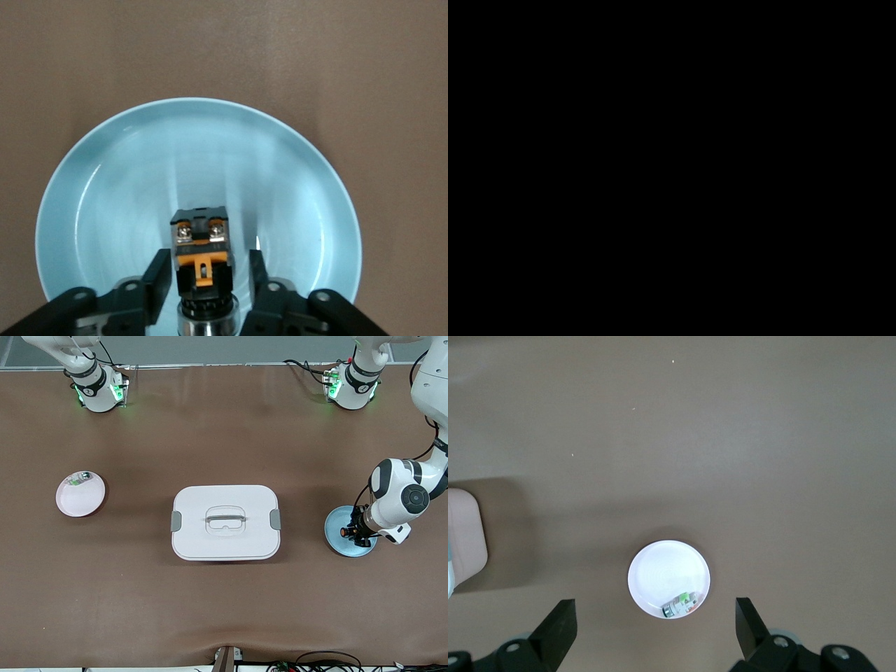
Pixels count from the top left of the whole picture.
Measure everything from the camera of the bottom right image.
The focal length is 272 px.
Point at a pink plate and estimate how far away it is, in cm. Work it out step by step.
Location: (665, 570)
Edge pixels: (627, 578), (710, 578)
Apparent size = 710 - 627 = 83 px
Actual size: about 18.7 cm
Distance from the camera = focal length * actual size / apparent size = 272 * 18.7 / 83 = 61.3 cm
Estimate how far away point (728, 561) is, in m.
0.620
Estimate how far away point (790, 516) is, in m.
0.606
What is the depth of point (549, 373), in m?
0.577
